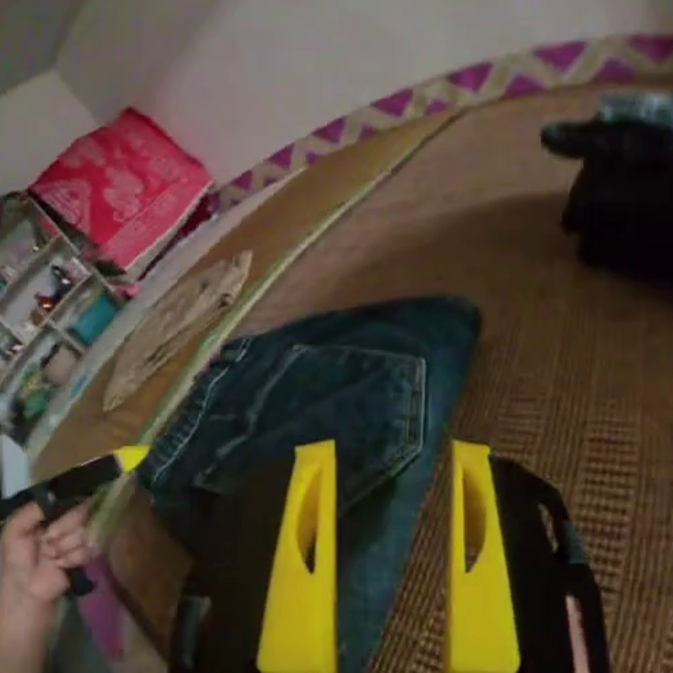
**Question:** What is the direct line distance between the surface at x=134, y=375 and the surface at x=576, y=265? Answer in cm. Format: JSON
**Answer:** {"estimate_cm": 86}

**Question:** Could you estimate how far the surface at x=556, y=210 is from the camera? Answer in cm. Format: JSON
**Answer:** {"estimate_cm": 47}

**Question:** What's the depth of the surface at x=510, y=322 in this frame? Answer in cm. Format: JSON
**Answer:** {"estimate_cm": 34}

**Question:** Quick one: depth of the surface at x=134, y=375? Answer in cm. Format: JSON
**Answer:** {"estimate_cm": 82}

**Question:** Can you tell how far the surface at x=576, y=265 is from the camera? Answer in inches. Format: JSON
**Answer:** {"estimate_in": 14}

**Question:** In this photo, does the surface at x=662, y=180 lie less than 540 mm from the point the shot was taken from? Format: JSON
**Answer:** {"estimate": true}

